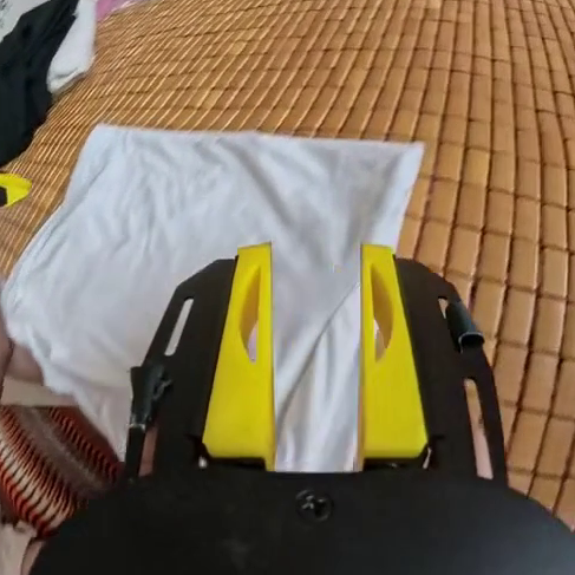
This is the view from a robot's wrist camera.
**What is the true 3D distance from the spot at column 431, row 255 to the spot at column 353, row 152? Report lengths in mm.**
123 mm

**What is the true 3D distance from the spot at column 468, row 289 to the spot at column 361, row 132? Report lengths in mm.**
182 mm

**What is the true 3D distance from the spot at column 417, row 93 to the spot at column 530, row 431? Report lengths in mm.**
324 mm

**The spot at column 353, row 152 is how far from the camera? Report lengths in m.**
0.285 m

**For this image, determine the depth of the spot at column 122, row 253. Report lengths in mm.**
335 mm

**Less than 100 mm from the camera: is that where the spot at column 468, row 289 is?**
no

